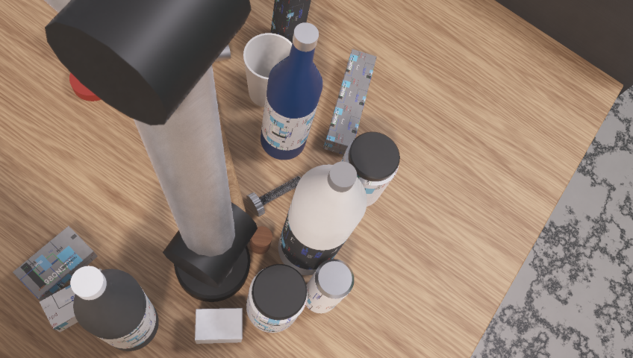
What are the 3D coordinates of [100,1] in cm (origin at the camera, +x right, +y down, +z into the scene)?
(-11.6, -9.5, 31.8)

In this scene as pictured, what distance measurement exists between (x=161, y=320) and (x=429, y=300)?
406mm

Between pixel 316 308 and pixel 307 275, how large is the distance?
6.8 cm

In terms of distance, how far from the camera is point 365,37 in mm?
1088

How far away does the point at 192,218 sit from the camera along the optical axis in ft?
1.950

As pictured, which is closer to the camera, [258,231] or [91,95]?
[258,231]

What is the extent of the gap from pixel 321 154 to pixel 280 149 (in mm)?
83

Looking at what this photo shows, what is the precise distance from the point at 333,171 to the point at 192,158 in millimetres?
206

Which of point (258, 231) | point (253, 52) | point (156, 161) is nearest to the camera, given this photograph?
point (156, 161)

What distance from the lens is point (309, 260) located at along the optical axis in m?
0.825

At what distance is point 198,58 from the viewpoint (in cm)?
34.8

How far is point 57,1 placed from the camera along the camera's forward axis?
0.361 m

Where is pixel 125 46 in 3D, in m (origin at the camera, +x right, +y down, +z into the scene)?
(-0.101, -0.070, 0.313)

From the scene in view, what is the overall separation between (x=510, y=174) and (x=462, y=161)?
0.087 meters

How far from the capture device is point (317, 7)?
43.16 inches

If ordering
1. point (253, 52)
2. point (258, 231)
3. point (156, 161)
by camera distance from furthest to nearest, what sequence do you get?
1. point (253, 52)
2. point (258, 231)
3. point (156, 161)

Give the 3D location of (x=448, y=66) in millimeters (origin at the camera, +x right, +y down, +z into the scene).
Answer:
(243, -206, 1091)

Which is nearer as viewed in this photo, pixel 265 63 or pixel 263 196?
pixel 263 196

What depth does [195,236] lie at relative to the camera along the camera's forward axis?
64.8 cm

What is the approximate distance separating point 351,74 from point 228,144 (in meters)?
0.240

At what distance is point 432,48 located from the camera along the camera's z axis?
1101 millimetres

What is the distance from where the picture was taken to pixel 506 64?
1112 mm
